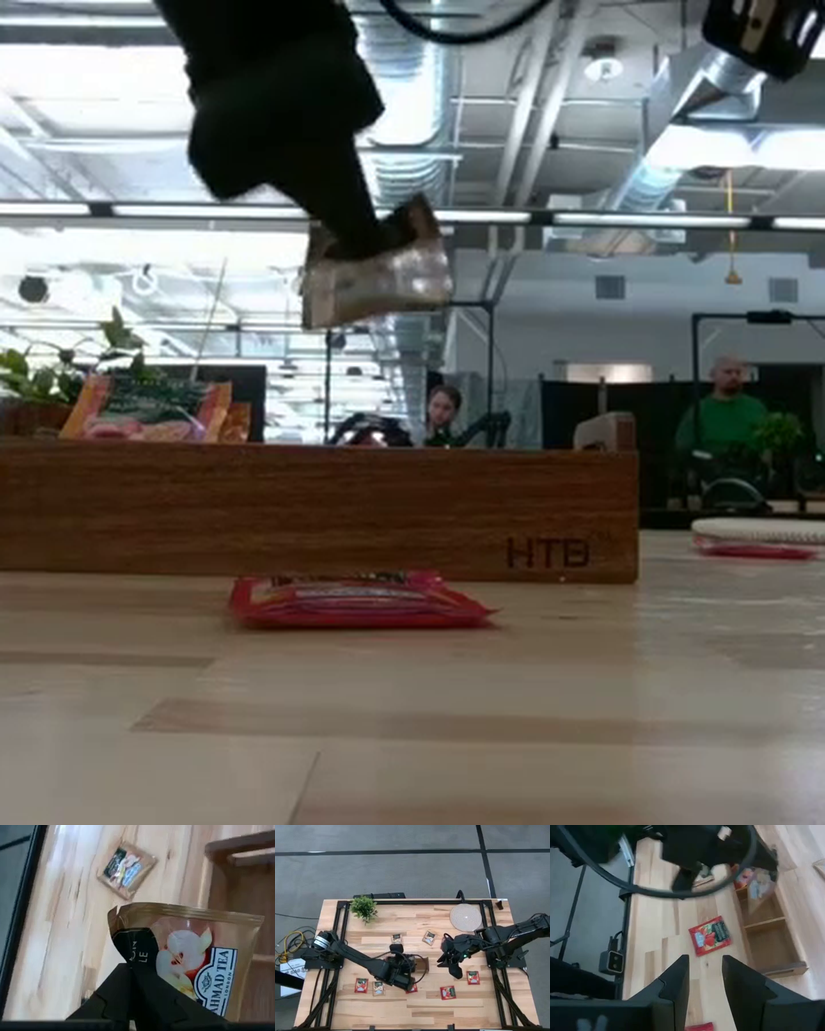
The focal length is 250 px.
**Question:** For this image, is the pale beige tea sachet near column 191, row 960 less than 0.3 metres away from the camera? Reply YES or NO.
**Answer:** YES.

**Question:** I want to know how far pixel column 140, row 839 is from the camera. In meters, please.
**Answer:** 0.322 metres.

**Question:** Tell me the distance from the viewpoint to pixel column 248, row 907. In meters, please.
**Answer:** 0.220 metres.

**Question:** Is the camera more than 0.17 metres away from pixel column 53, row 998? Reply YES or NO.
**Answer:** YES.

